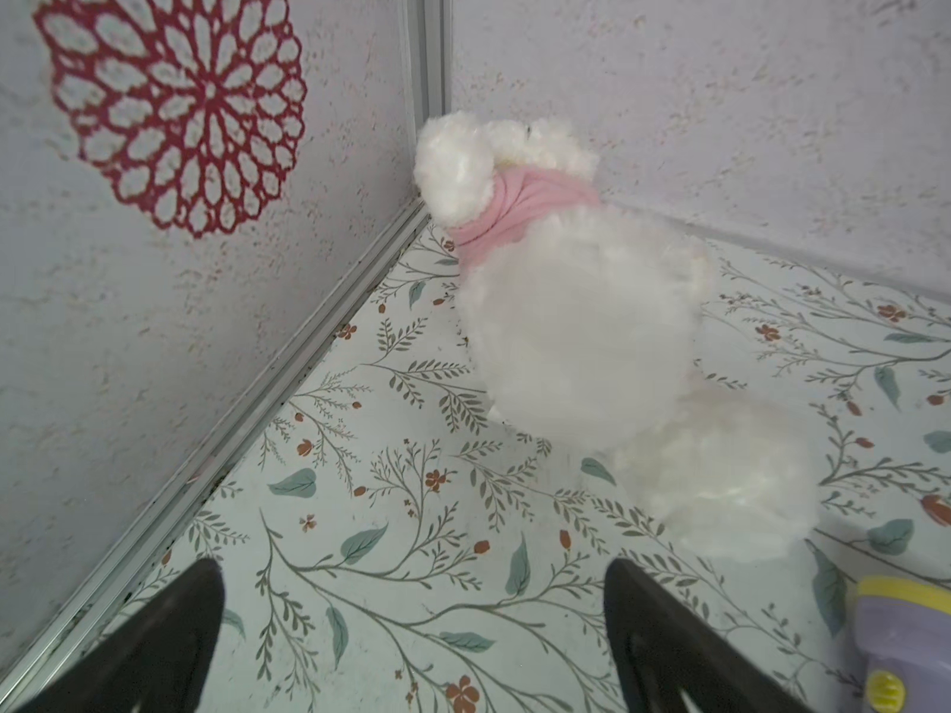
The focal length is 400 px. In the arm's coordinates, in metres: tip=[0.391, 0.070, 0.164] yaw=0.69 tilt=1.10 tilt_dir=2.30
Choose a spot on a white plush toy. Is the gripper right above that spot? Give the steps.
White plush toy: pixel (586, 283)
Going straight down, the gripper lands at: (443, 626)
Error right in the picture ≈ 0.049 m
Error up in the picture ≈ 0.064 m
Picture right, in the arm's axes = (cos(yaw), sin(yaw)) = (cos(0.69), sin(0.69)) = (0.771, 0.637)
Picture up, in the arm's axes = (-sin(yaw), cos(yaw)) = (-0.637, 0.771)
Move = error right · picture right + error up · picture up = 0.049 · (0.771, 0.637) + 0.064 · (-0.637, 0.771) = (-0.003, 0.081) m
Target = tip + move = (0.391, 0.070) + (-0.003, 0.081) = (0.388, 0.151) m
Length of the move = √((-0.003)² + 0.081²) = 0.081 m
Lined up (within 0.02 m)? 0.081 ≥ 0.02, so no
